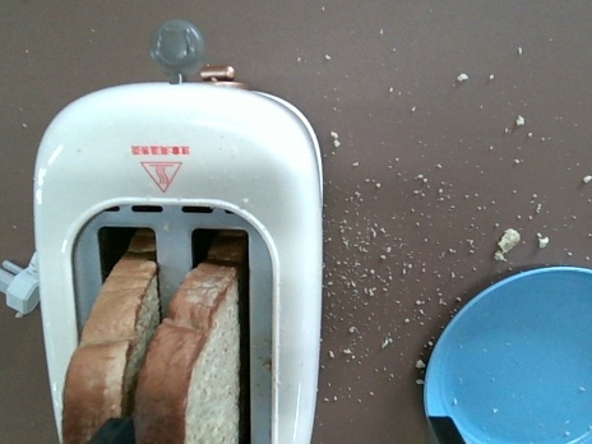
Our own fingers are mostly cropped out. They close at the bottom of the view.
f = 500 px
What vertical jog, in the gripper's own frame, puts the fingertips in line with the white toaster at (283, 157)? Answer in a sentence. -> I'd say 93mm up.
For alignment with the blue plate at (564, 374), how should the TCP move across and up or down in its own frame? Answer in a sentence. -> It's 219mm to the right and 71mm down in the gripper's frame.
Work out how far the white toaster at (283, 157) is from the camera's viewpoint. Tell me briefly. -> Somewhere near 210mm.
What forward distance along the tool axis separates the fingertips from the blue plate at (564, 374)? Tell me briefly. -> About 240mm along the axis.
